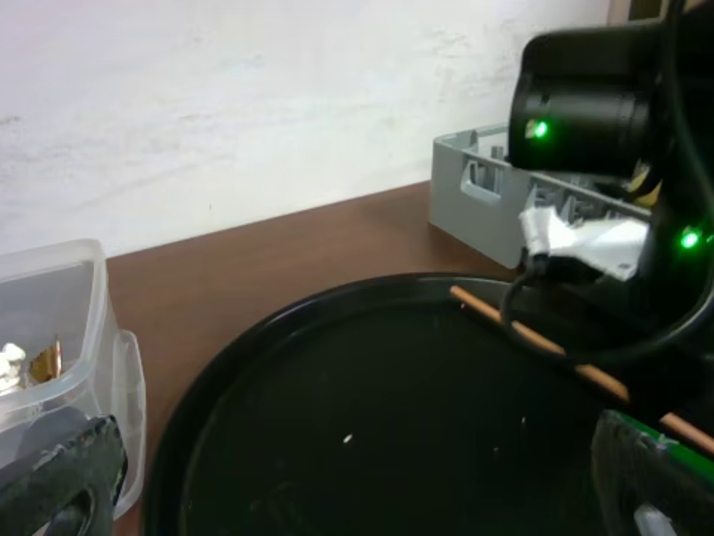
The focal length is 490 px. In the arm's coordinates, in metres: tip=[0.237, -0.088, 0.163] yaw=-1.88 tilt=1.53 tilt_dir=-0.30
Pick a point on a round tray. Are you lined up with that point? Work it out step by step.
Round tray: at (375, 402)
Going straight down, the gripper lands: below the picture
Error right in the picture ≈ -0.001 m
Error up in the picture ≈ 0.186 m
Picture right, in the arm's axes = (cos(yaw), sin(yaw)) = (cos(-1.88), sin(-1.88)) = (-0.304, -0.953)
Picture up, in the arm's axes = (-sin(yaw), cos(yaw)) = (0.953, -0.304)
Move = error right × picture right + error up × picture up = -0.001 × (-0.304, -0.953) + 0.186 × (0.953, -0.304) = (0.178, -0.056) m
New position = tip + move = (0.237, -0.088) + (0.178, -0.056) = (0.415, -0.144) m
Distance to move = √(0.178² + (-0.056)²) = 0.187 m
Lined up (within 0.02 m)? 0.187 ≥ 0.02, so no
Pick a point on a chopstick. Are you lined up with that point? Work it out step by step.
Chopstick: at (539, 341)
Going straight down, the gripper lands: below the picture
Error right in the picture ≈ 0.126 m
Error up in the picture ≈ 0.231 m
Picture right, in the arm's axes = (cos(yaw), sin(yaw)) = (cos(-1.88), sin(-1.88)) = (-0.304, -0.953)
Picture up, in the arm's axes = (-sin(yaw), cos(yaw)) = (0.953, -0.304)
Move = error right × picture right + error up × picture up = 0.126 × (-0.304, -0.953) + 0.231 × (0.953, -0.304) = (0.182, -0.190) m
New position = tip + move = (0.237, -0.088) + (0.182, -0.190) = (0.419, -0.278) m
Distance to move = √(0.182² + (-0.190)²) = 0.263 m
Lined up (within 0.02 m)? 0.263 ≥ 0.02, so no
